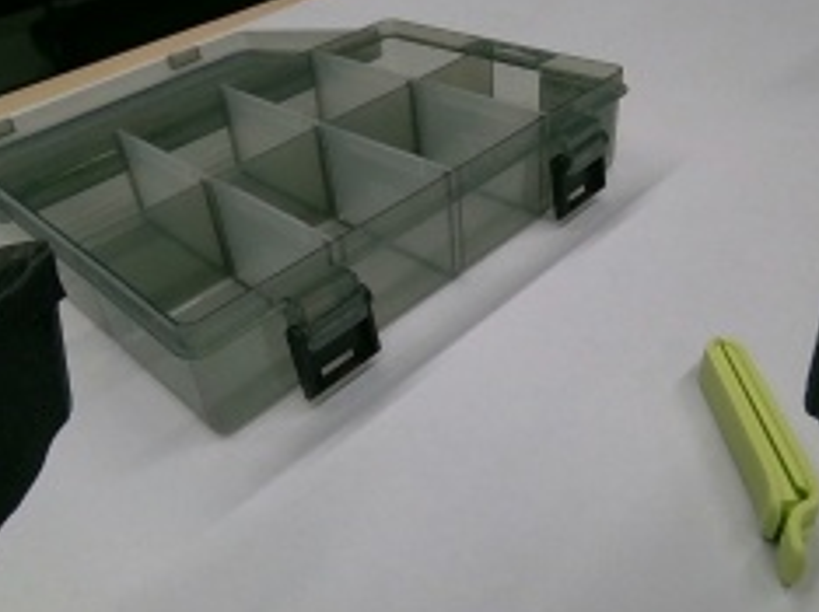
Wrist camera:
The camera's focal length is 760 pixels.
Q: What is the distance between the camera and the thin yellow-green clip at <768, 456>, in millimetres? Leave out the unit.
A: 169
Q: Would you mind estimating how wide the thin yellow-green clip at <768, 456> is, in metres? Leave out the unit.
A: 0.013
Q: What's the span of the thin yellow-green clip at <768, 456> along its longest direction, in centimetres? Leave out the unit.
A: 5.5
